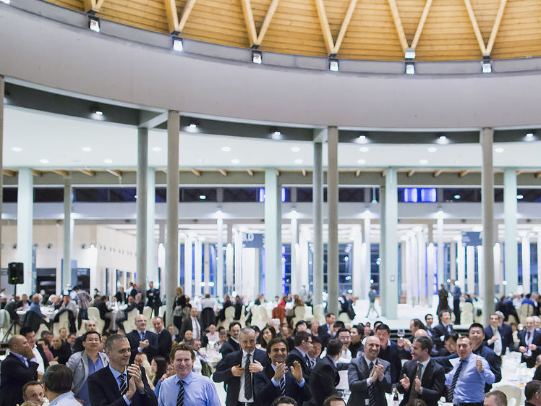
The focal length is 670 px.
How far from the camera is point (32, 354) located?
24.7ft

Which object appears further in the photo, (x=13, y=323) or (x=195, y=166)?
(x=195, y=166)

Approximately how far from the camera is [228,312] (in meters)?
18.0

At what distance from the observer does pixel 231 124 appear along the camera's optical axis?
18156mm

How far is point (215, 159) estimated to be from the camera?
22.7 m

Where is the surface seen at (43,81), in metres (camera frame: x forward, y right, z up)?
(14.14, -4.33, 2.32)

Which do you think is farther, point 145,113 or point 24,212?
point 24,212

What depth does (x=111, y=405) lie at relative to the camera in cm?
483

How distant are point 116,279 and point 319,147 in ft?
67.6

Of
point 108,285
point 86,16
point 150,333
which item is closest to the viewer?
point 150,333

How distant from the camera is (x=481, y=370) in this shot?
6148mm

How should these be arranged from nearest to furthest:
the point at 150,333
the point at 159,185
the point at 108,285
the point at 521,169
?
the point at 150,333, the point at 521,169, the point at 159,185, the point at 108,285

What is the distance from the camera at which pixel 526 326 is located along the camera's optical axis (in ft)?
40.2

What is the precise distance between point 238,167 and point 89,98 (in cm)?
885

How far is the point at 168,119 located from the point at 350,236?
2421cm

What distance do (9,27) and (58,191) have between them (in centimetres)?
1712

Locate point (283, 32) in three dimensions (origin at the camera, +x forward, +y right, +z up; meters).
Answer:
(17.39, 0.39, 4.24)

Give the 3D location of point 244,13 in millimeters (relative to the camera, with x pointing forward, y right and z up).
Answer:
(16929, -551, 4540)

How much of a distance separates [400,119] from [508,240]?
7.46 m

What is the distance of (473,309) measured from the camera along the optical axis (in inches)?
734

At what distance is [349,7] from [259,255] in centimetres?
1870

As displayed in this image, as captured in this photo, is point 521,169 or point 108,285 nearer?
point 521,169

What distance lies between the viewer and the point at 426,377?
6889mm
